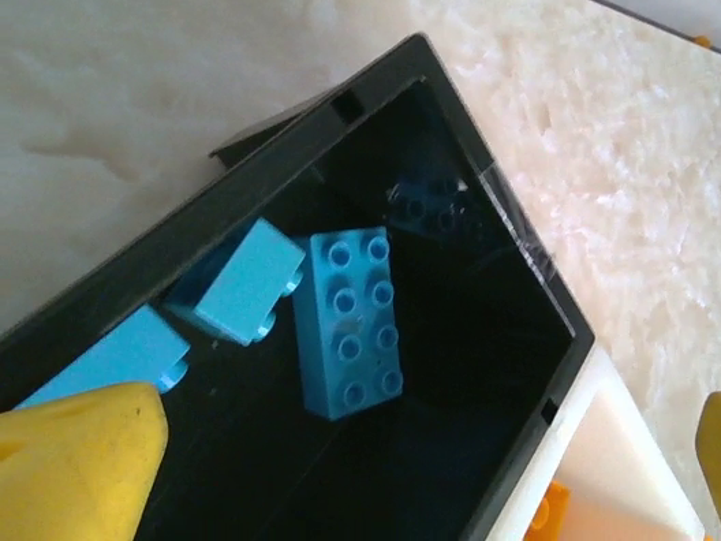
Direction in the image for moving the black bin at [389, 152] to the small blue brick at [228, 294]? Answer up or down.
Down
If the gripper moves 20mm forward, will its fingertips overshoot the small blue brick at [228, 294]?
No
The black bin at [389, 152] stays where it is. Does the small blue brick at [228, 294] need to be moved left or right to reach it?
Right
